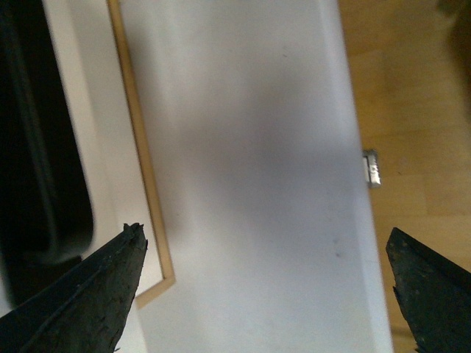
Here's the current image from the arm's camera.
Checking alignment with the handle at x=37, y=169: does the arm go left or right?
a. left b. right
a
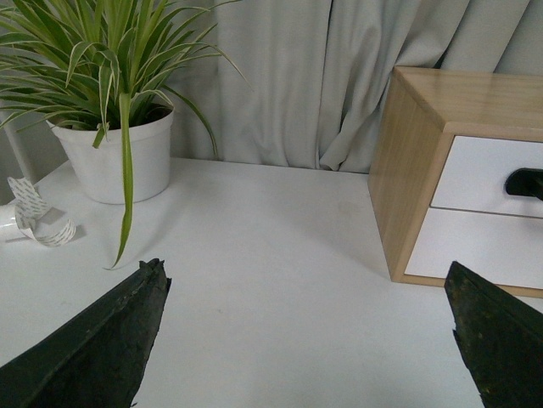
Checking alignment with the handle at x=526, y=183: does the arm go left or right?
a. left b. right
b
